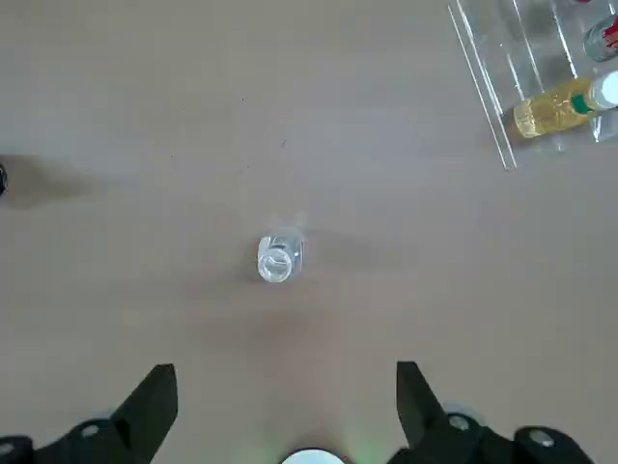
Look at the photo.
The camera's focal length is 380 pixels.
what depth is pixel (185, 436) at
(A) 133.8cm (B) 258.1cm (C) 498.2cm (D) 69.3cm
D
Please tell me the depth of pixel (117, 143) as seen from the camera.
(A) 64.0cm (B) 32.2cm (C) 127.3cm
A
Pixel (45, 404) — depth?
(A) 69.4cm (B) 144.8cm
A
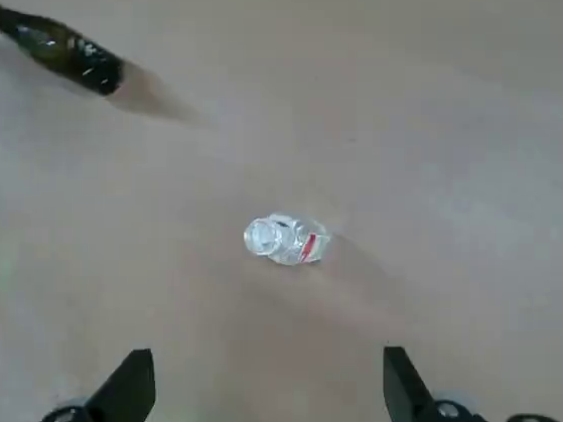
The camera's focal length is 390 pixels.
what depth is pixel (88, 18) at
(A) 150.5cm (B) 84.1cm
B
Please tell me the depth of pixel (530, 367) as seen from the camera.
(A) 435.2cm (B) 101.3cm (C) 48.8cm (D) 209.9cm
C
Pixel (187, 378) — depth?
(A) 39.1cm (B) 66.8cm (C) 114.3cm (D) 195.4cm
B
